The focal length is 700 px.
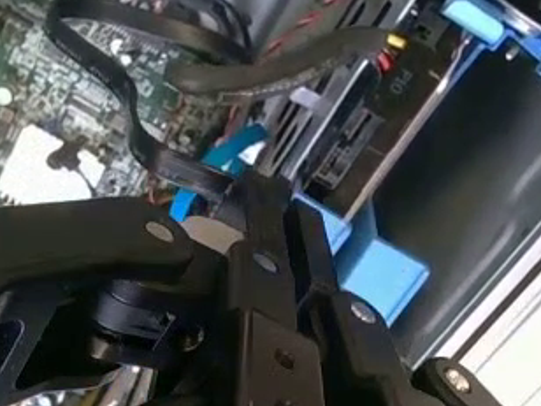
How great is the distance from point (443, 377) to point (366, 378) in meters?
0.018

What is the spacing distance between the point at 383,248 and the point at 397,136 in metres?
0.035

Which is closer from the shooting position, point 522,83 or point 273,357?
point 273,357

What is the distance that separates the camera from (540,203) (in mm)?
219

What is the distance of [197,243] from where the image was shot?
0.407 feet

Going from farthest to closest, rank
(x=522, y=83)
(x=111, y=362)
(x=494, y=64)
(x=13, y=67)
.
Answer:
(x=13, y=67)
(x=494, y=64)
(x=522, y=83)
(x=111, y=362)

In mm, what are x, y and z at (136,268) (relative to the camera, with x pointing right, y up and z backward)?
(-20, -10, -104)

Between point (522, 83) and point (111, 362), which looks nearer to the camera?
point (111, 362)

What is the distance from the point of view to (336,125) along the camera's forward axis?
21.3cm

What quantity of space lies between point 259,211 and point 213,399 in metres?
0.059

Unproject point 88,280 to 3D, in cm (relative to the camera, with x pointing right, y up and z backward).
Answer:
(-2.6, -1.1, -10.0)

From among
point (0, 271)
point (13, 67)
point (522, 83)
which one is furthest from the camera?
point (13, 67)

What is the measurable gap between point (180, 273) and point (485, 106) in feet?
0.704

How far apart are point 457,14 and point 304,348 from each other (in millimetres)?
119

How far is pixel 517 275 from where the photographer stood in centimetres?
21.0

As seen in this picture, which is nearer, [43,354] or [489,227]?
[43,354]

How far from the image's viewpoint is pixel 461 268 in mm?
243

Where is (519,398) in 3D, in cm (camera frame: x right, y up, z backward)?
(15.3, -12.0, -42.4)

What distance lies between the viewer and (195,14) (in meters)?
0.338

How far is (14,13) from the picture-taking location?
333 millimetres

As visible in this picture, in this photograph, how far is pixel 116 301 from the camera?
0.106 meters

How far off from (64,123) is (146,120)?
0.043 metres

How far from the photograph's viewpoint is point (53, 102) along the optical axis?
348 millimetres
